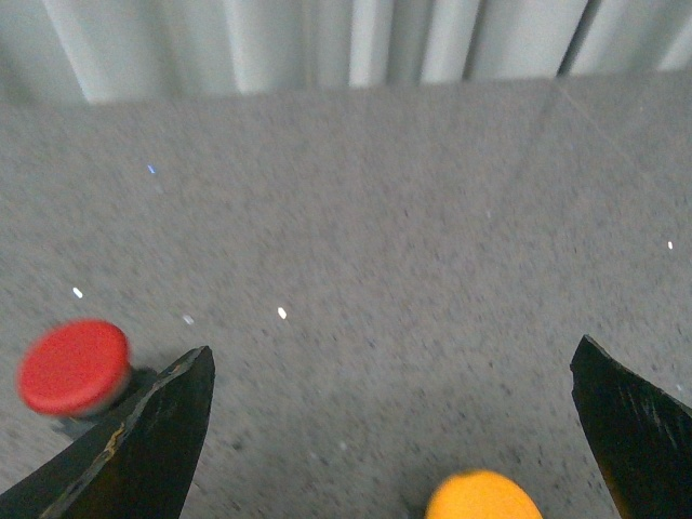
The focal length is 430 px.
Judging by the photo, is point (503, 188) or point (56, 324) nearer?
point (56, 324)

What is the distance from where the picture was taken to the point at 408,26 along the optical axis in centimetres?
43.1

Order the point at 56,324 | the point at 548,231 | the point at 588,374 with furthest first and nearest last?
the point at 548,231, the point at 56,324, the point at 588,374

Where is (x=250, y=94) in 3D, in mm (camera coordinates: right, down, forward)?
(-97, -174, 436)

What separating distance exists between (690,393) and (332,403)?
7.90 inches

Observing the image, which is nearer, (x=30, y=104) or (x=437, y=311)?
(x=437, y=311)

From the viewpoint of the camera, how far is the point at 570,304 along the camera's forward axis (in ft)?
0.907

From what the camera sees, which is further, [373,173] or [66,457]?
[373,173]

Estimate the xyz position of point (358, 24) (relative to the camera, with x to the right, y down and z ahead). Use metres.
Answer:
(0.012, -0.232, 0.412)

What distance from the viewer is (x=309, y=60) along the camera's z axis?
437 millimetres

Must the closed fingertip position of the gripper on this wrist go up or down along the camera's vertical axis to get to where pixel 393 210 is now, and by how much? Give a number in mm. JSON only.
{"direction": "up", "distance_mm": 64}

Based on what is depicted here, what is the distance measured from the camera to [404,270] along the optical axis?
11.41 inches

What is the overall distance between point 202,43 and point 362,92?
162 mm

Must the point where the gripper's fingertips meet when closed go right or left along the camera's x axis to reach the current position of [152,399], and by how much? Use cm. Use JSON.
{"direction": "left", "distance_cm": 4.4}

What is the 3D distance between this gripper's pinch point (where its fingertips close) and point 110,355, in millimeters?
110

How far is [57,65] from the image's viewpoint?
0.385 metres

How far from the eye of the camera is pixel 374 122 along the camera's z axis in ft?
1.350

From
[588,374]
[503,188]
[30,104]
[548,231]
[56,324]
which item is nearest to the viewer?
[588,374]

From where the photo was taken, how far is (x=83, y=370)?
6.01 inches

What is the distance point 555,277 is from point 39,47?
46.3 cm

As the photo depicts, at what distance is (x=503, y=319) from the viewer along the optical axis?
0.874 ft

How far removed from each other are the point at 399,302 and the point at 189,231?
6.08 inches

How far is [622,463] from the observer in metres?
0.083

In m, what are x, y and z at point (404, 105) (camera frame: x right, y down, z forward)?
(0.060, -0.163, 0.438)

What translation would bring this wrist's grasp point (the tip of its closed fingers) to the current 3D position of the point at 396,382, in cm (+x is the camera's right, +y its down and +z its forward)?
(1.9, 4.2, 13.5)

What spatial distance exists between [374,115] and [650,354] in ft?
0.993

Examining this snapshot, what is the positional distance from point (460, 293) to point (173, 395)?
0.739ft
